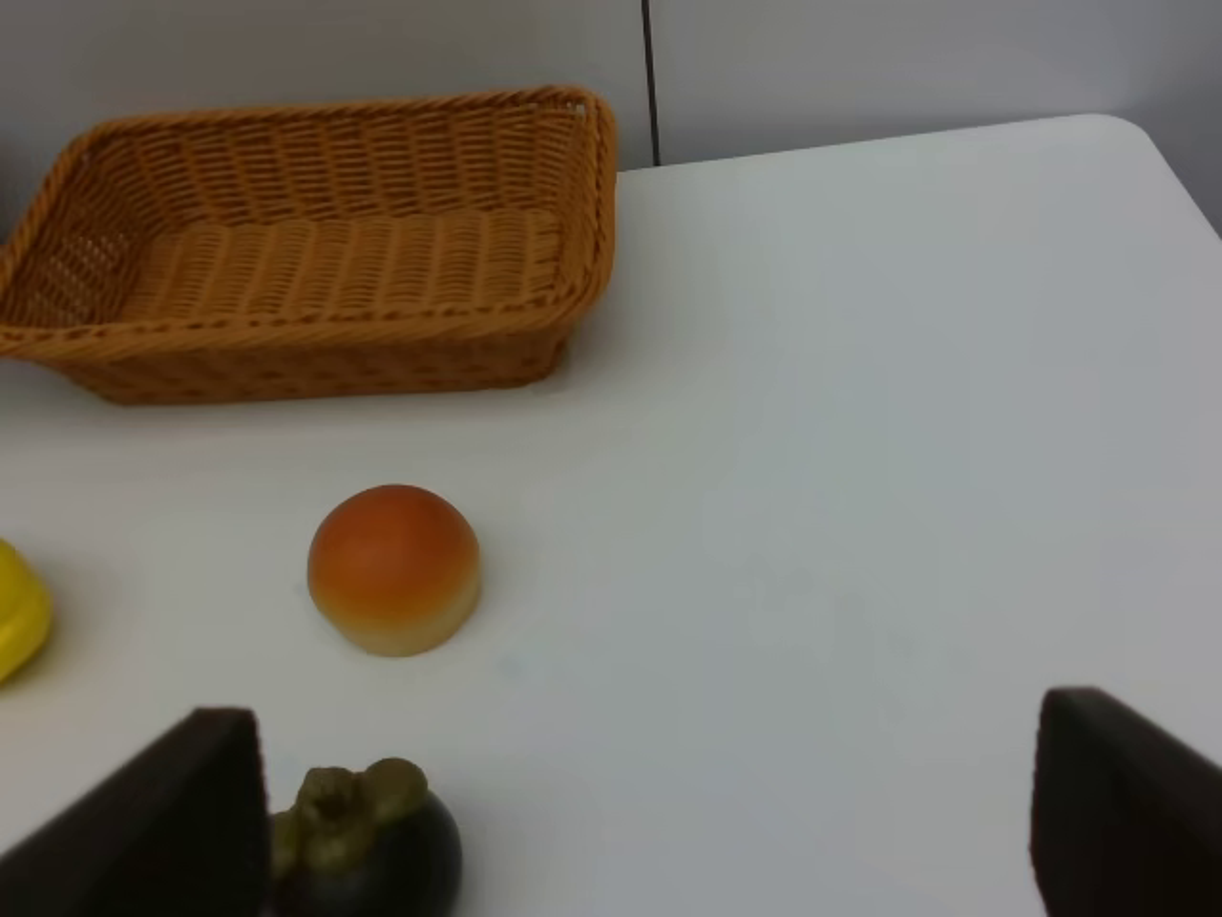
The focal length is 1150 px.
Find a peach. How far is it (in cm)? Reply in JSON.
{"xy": [392, 568], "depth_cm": 42.8}
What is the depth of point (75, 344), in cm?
50.9
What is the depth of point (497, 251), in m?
0.65
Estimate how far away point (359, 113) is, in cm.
64.6
